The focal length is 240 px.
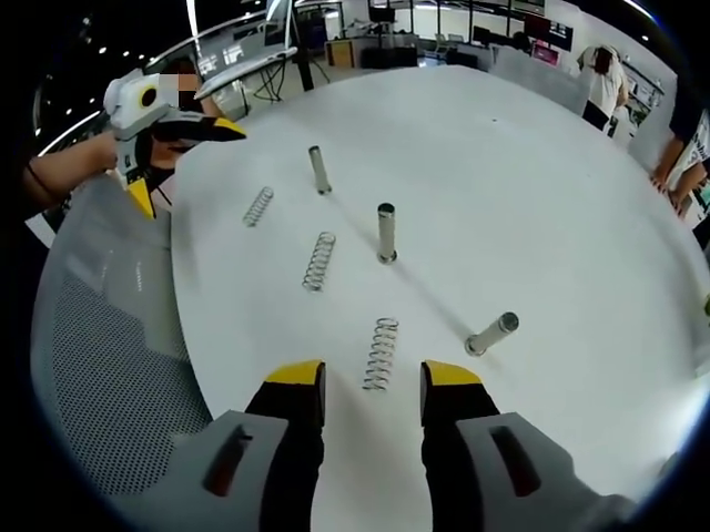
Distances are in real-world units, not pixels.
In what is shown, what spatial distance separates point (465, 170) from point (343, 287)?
0.684 feet

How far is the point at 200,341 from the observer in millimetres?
165

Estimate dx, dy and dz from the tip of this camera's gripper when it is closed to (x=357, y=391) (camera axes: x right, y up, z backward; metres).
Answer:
(-0.009, -0.024, -0.014)

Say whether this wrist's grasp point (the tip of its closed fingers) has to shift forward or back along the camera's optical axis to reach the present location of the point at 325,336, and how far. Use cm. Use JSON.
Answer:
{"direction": "forward", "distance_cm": 3.8}

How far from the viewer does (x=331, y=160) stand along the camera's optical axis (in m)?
0.291

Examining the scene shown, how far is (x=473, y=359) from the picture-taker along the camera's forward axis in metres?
0.142

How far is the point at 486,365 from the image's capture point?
0.455ft

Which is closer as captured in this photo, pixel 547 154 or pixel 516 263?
pixel 516 263

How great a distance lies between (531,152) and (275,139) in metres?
0.446

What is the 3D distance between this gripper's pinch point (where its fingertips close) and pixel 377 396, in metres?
0.029

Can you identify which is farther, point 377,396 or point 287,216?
point 287,216

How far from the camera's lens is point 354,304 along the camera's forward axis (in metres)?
0.176

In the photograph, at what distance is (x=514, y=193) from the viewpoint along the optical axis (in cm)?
23.1

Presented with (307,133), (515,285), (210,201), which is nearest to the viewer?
(515,285)

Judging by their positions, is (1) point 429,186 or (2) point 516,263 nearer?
(2) point 516,263

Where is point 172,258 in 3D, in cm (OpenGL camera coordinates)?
(-24.6, 0.5, -22.8)

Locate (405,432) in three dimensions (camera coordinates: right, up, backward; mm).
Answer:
(26, -109, -121)

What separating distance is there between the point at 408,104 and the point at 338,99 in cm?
17.2

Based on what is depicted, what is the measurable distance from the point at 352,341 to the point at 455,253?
0.113 meters

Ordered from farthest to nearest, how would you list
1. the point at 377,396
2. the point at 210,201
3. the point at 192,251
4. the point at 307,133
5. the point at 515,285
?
the point at 307,133, the point at 210,201, the point at 192,251, the point at 515,285, the point at 377,396

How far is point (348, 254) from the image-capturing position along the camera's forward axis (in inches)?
7.96

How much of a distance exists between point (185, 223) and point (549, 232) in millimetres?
460

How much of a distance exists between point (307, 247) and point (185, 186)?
32.5 centimetres

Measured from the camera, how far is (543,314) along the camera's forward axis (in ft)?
0.496

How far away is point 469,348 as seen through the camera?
147mm

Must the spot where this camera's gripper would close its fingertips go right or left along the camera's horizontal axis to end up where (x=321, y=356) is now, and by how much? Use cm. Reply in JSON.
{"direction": "left", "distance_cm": 3.5}

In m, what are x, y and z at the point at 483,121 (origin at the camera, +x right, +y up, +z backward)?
(0.227, 0.271, -0.349)
